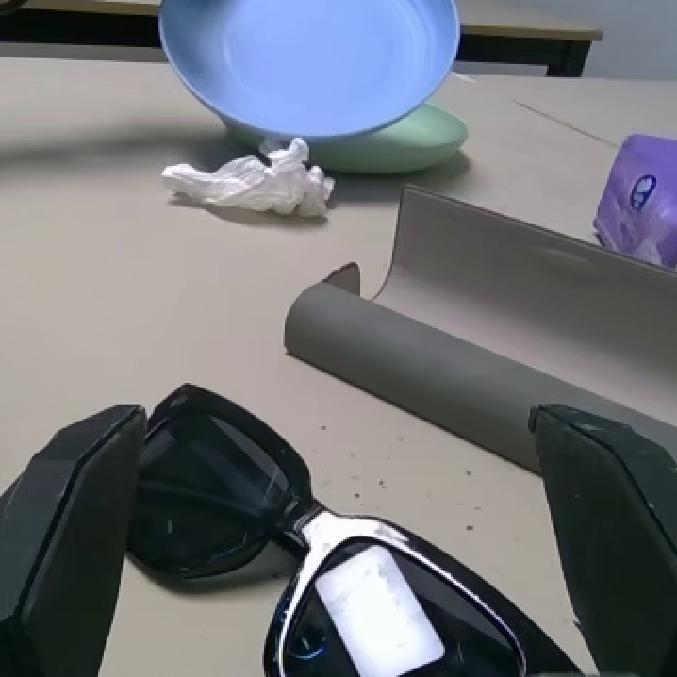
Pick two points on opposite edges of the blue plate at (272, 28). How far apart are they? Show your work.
Physical span ≈ 18.0 cm
Edges: (161, 28), (459, 28)
Apparent span = 459 - 161 = 298 px
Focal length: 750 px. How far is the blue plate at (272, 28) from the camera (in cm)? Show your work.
Distance from the camera = focal length · physical span / apparent span = 750 · 18.0 / 298 = 45.3 cm
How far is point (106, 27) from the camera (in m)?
1.141
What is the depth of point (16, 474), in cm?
21.7
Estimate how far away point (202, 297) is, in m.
0.327
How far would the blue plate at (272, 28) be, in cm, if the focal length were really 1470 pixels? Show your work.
Distance from the camera = focal length · physical span / apparent span = 1470 · 18.0 / 298 = 88.8 cm
